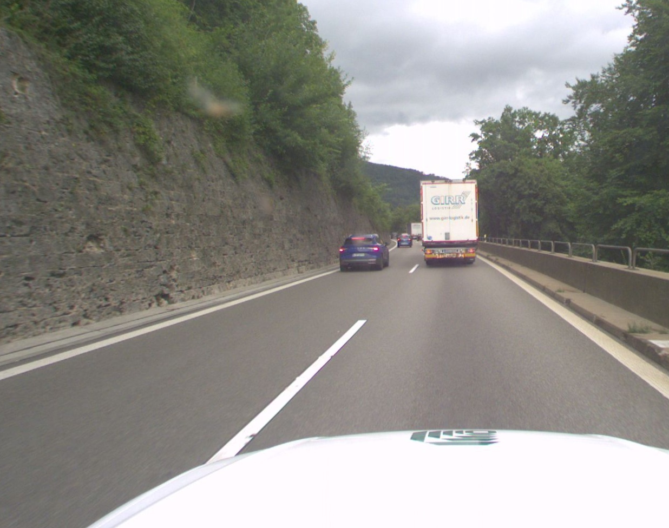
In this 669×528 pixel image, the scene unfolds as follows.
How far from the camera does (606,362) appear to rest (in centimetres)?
562

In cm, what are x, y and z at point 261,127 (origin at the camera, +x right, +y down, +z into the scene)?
(-252, -512, 2059)

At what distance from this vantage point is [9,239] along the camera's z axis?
9.04 meters

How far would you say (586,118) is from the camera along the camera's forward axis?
34275 mm

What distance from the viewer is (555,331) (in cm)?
746

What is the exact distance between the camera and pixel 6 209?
9116mm

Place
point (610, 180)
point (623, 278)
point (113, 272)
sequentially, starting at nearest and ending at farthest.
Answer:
point (623, 278), point (113, 272), point (610, 180)

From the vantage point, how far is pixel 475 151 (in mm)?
68165

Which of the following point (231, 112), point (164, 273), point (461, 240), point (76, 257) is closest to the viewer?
point (76, 257)

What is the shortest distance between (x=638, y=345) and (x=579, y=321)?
2237 mm

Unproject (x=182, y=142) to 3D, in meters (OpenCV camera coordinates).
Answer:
(-3.89, -3.28, 15.16)

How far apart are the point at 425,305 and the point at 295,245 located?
12046mm

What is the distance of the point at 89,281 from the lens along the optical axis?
409 inches

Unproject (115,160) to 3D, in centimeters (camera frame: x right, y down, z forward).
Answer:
(-435, -215, 1203)

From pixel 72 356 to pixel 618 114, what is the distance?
2676 centimetres

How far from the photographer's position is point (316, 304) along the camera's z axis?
12.0 m

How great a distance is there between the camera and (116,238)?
11.4 metres

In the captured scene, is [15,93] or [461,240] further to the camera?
[461,240]

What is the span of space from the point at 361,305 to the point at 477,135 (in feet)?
188

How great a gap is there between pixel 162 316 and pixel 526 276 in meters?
10.4

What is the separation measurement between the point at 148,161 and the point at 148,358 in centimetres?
716

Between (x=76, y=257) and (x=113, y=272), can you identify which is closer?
(x=76, y=257)

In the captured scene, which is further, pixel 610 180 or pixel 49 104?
pixel 610 180
